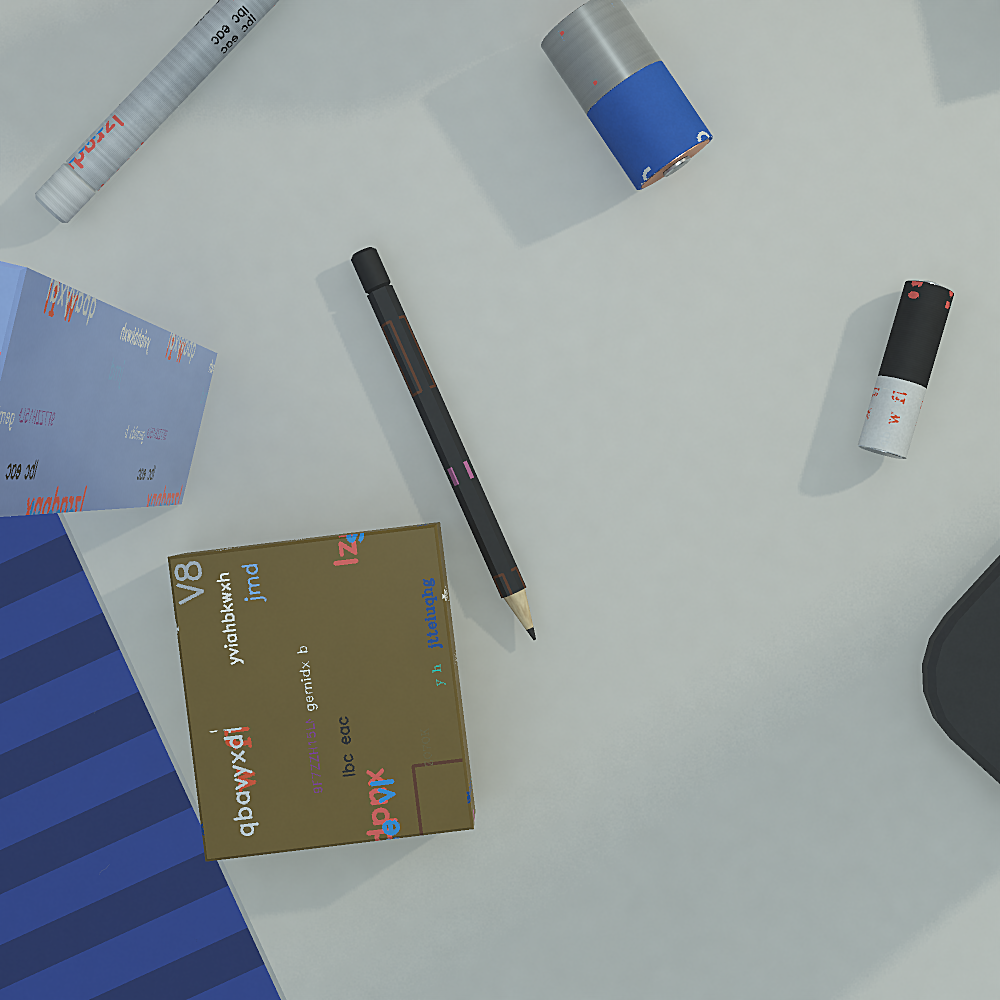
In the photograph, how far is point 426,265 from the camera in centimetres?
48.4

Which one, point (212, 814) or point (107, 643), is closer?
point (212, 814)

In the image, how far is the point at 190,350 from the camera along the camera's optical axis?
17.50 inches

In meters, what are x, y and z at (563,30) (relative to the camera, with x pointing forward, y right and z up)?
(0.459, 0.018, 0.131)

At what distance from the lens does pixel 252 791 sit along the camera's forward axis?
18.05 inches

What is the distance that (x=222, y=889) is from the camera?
112.6cm

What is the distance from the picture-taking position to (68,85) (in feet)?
1.586

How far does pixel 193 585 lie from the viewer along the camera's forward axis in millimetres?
458

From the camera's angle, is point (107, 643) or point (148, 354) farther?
point (107, 643)

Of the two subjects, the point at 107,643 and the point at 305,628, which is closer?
the point at 305,628

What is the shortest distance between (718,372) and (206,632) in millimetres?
166

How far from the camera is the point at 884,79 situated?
0.483 metres

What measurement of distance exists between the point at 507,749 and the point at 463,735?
0.080 feet

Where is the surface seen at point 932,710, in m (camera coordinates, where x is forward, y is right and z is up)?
(0.480, 0.126, -0.061)

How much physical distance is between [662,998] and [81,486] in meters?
0.239

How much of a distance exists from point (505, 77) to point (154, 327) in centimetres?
14.6

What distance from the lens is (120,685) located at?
3.688 feet
